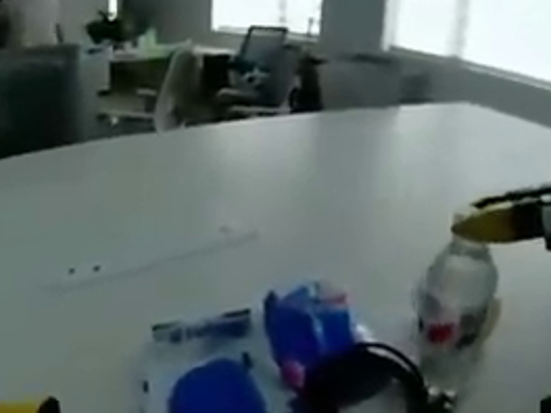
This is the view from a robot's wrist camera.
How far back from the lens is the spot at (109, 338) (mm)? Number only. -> 402
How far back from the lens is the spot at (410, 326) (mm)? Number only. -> 426
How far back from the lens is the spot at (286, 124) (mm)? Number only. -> 986
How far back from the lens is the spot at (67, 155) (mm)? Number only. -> 796
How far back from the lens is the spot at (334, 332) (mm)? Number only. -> 396
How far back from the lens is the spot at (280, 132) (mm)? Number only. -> 939
